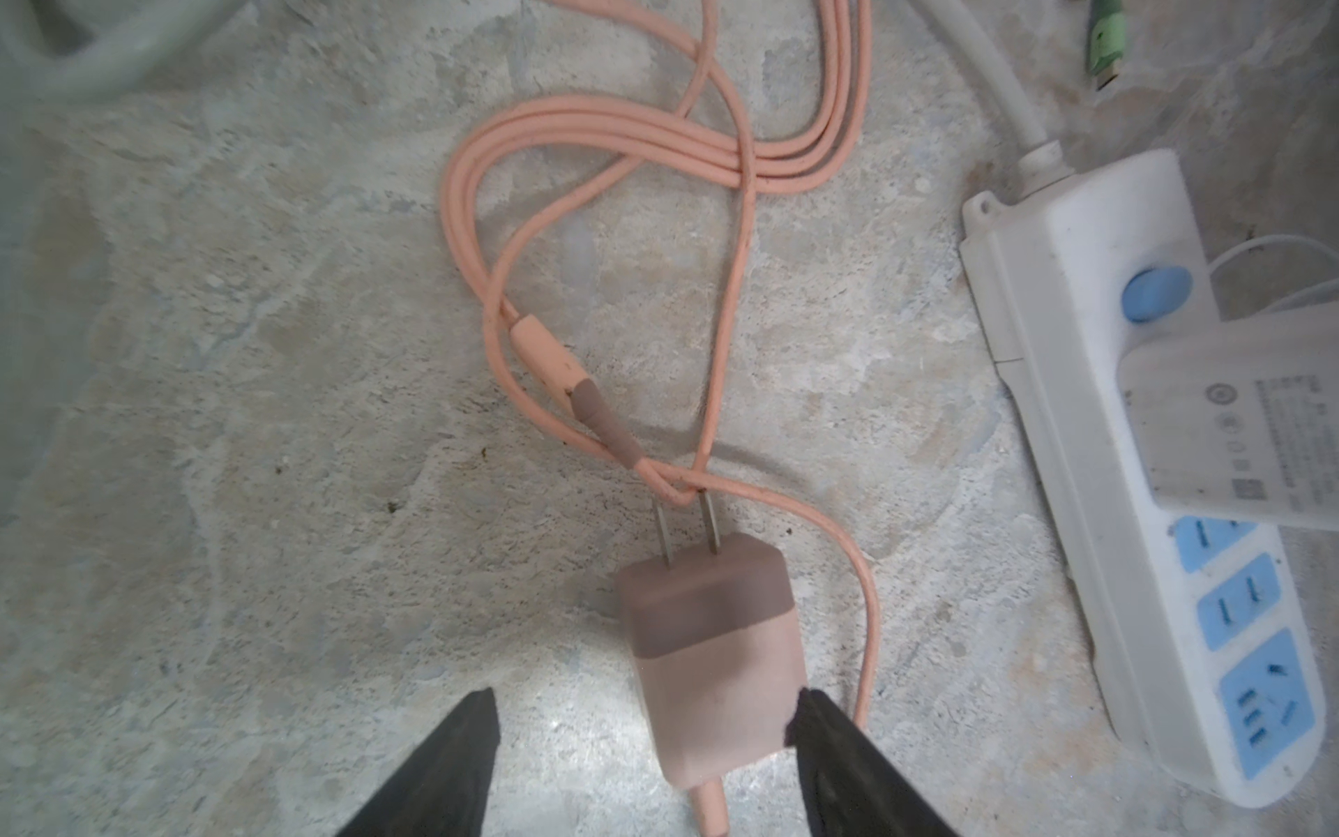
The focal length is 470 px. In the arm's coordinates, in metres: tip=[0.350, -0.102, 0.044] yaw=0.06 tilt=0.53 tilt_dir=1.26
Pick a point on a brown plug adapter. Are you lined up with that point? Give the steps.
Brown plug adapter: at (708, 605)
Where the gripper would land: (614, 642)
Gap right in the image ≈ 0.019 m
Gap up in the image ≈ 0.015 m
Image right, in the arm's axes = (cos(yaw), sin(yaw)) = (cos(0.06), sin(0.06)) = (0.998, 0.060)
Image up, in the arm's axes = (-sin(yaw), cos(yaw)) = (-0.060, 0.998)
Move = gap right × image right + gap up × image up = 0.019 × (0.998, 0.060) + 0.015 × (-0.060, 0.998) = (0.018, 0.016) m
Target = tip + move = (0.350, -0.102) + (0.018, 0.016) = (0.368, -0.086) m
Length of the move = √(0.018² + 0.016²) = 0.024 m
Lined up (within 0.02 m)? 0.024 ≥ 0.02, so no
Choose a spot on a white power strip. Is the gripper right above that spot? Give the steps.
White power strip: at (1183, 600)
Where the gripper would land: (614, 642)
Gap right in the image ≈ 0.165 m
Gap up in the image ≈ 0.008 m
Image right, in the arm's axes = (cos(yaw), sin(yaw)) = (cos(0.06), sin(0.06)) = (0.998, 0.060)
Image up, in the arm's axes = (-sin(yaw), cos(yaw)) = (-0.060, 0.998)
Move = gap right × image right + gap up × image up = 0.165 × (0.998, 0.060) + 0.008 × (-0.060, 0.998) = (0.164, 0.018) m
Target = tip + move = (0.350, -0.102) + (0.164, 0.018) = (0.514, -0.084) m
Length of the move = √(0.164² + 0.018²) = 0.165 m
Lined up (within 0.02 m)? 0.165 ≥ 0.02, so no
